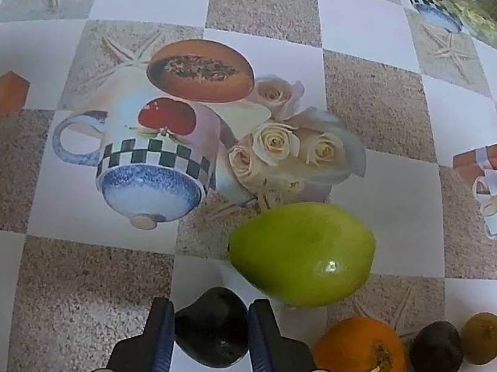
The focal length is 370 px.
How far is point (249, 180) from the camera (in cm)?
15.9
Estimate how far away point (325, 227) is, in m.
0.121
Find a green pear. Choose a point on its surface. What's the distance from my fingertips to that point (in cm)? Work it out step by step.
Where the fingertips would meet: at (205, 307), depth ≈ 13.1 cm
Green pear: at (302, 253), depth ≈ 11.9 cm
Ahead = object depth - fingertip depth = 11.9 - 13.1 = -1.2 cm
Right of the fingertips ≈ 3.2 cm
Down from the fingertips ≈ -2.1 cm
Distance = √(ahead² + right² + down²) = √((-1.2)² + 3.2² + (-2.1)²) = 4.0 cm
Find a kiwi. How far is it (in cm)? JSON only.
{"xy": [482, 334], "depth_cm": 12.7}
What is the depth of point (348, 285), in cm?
12.3
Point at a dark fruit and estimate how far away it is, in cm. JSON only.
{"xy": [435, 348], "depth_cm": 12.4}
